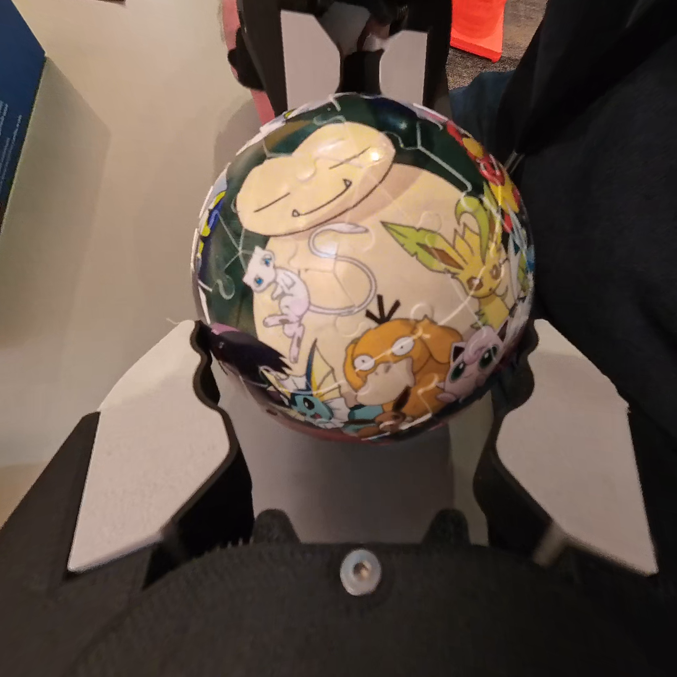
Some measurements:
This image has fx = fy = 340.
From the viewpoint of this photo, the pale table seen at (148, 117) is 22.7 cm away.
Of the puzzle ball seen at (364, 266) and the spot at pixel (638, 217), the more distant from the viewpoint is the spot at pixel (638, 217).
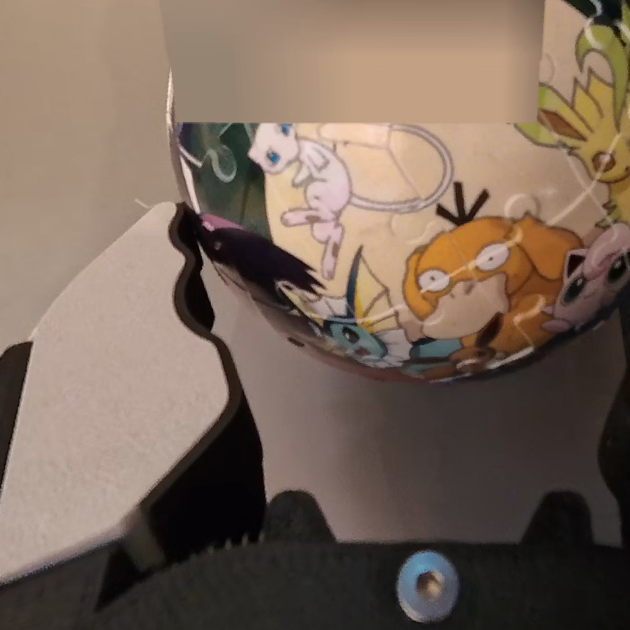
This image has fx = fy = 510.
From the viewpoint of this photo, the puzzle ball seen at (483, 252) is 8.1 cm away.
Of the spot at pixel (251, 374) and the spot at pixel (157, 443), the more distant from the viewpoint is the spot at pixel (251, 374).
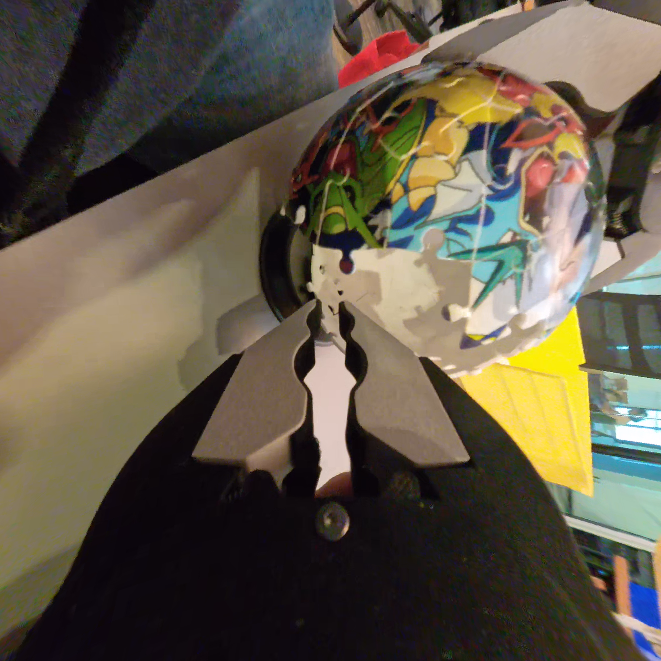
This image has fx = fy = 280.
From the viewpoint of this photo, the yellow bin seen at (536, 411) is 29.9 cm away.
Of the spot at pixel (556, 77) and the ball seen at (464, 179), the more distant from the viewpoint is the spot at pixel (556, 77).
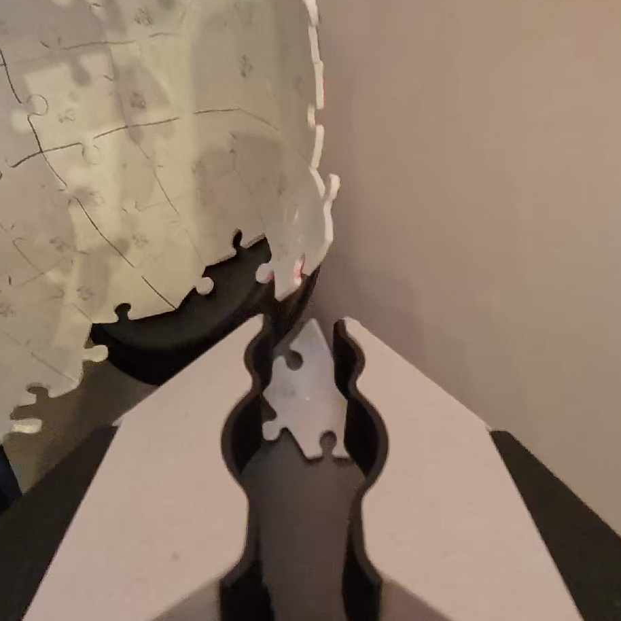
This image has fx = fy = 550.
From the viewpoint of this photo, the spot at pixel (22, 223) is 15.6 cm away.
Of the spot at pixel (225, 246) and the spot at pixel (383, 409), the more distant from the viewpoint is the spot at pixel (225, 246).
